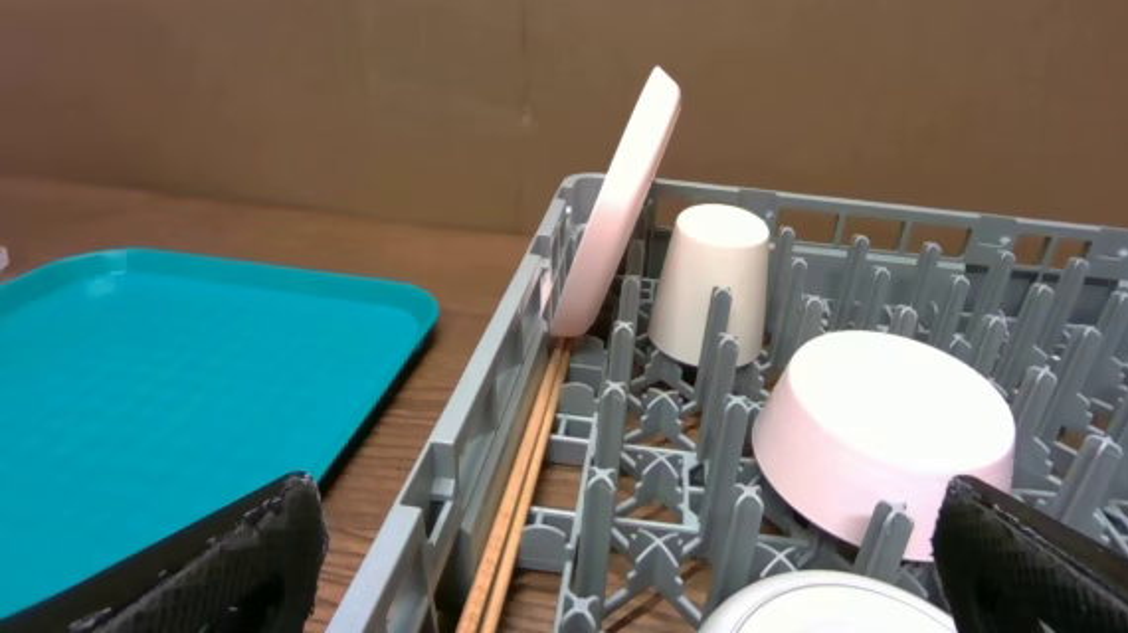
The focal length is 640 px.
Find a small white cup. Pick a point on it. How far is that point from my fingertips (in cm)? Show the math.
Where the fingertips would meet: at (626, 510), depth ≈ 9.5 cm
Small white cup: at (711, 277), depth ≈ 37.6 cm
Forward = object depth − fingertip depth = 37.6 − 9.5 = 28.1 cm
Right of the fingertips ≈ 4.9 cm
Down from the fingertips ≈ -3.3 cm
Straight-line distance = √(forward² + right² + down²) = √(28.1² + 4.9² + (-3.3)²) = 28.7 cm
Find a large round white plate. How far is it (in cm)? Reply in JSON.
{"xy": [624, 198], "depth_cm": 32.8}
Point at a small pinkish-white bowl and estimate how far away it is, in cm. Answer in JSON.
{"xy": [881, 426], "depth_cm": 26.3}
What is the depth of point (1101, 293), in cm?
49.8
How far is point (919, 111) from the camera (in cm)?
55.5
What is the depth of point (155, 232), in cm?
58.2
